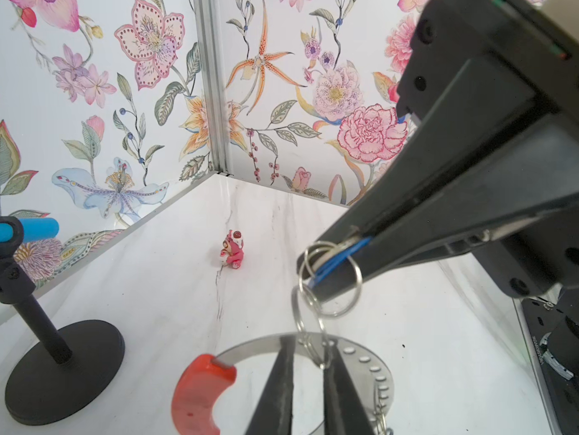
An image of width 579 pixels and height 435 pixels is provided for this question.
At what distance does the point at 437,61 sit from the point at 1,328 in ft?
1.924

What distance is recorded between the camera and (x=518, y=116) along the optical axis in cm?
7.0

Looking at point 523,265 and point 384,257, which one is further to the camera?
point 523,265

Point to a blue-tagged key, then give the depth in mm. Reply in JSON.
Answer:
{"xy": [339, 255], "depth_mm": 76}

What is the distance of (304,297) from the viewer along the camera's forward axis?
0.084 m

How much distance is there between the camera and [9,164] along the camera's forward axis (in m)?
0.439

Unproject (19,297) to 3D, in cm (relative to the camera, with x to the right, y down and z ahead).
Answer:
(-26.1, 7.1, 29.6)

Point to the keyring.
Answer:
(383, 384)

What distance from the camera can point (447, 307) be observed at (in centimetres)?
44.7

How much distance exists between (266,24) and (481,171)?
0.687 m

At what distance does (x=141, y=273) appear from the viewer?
1.656 ft

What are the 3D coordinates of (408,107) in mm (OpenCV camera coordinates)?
(56, -48, 125)

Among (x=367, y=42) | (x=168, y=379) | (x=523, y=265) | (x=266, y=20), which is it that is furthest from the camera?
(x=266, y=20)

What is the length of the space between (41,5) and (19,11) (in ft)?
0.097

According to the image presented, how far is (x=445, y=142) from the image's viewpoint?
73 millimetres

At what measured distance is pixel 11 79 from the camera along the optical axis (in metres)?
0.413

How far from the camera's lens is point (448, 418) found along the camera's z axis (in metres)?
0.329

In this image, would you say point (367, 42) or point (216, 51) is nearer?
point (367, 42)
